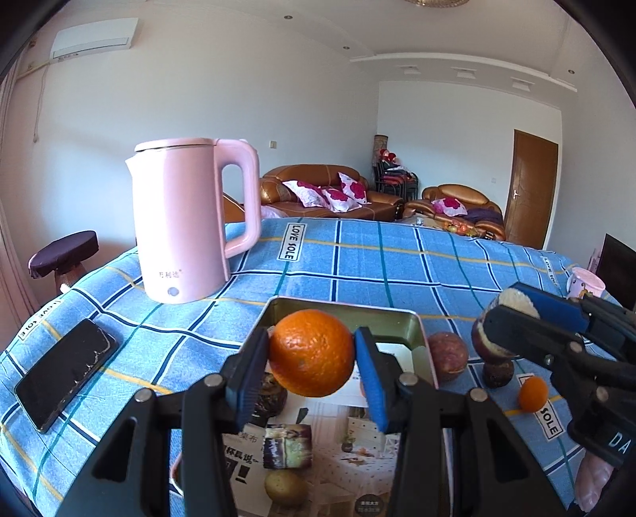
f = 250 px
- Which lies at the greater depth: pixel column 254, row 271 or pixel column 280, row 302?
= pixel column 254, row 271
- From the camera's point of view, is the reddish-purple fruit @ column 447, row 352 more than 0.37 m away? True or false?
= false
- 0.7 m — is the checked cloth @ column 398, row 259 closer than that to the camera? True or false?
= true
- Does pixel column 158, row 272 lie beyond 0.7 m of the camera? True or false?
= false
